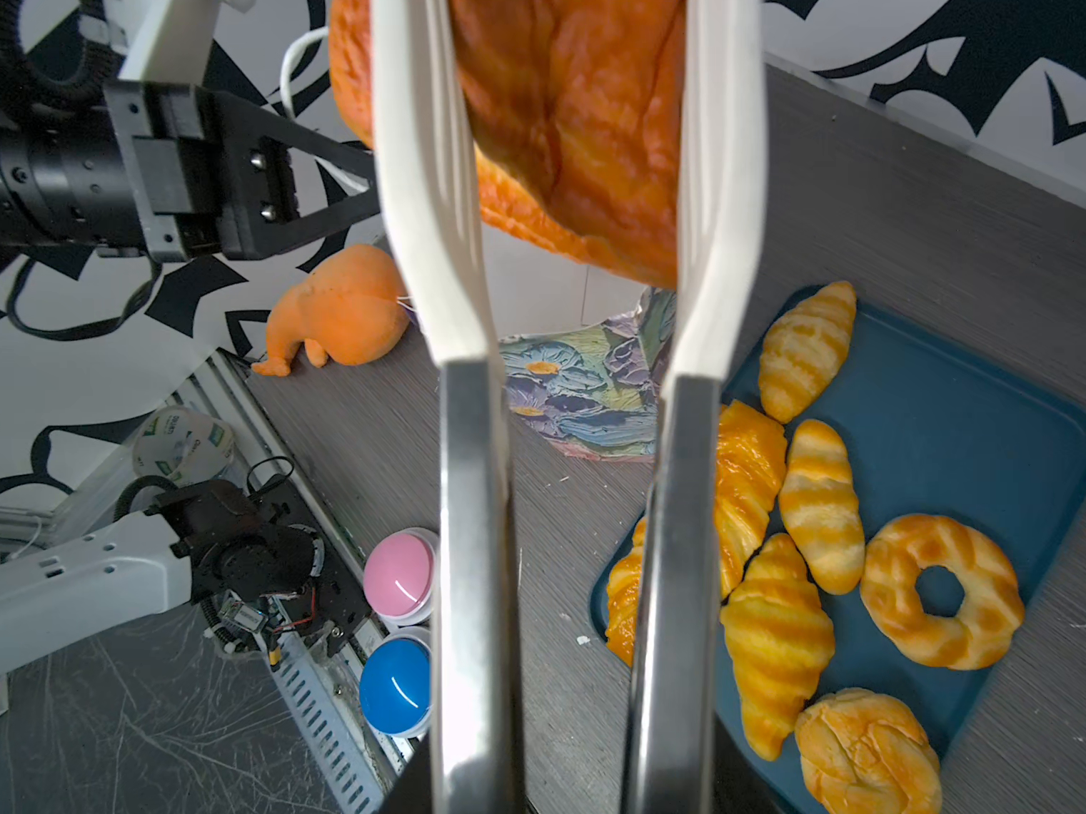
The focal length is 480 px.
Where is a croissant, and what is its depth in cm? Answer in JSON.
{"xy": [781, 640], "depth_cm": 34.9}
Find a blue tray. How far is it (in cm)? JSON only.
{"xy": [967, 444], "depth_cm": 40.2}
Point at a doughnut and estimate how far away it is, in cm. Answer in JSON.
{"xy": [919, 542], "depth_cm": 36.7}
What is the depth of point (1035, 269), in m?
0.437
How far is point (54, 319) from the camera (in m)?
0.502
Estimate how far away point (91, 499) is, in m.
0.608
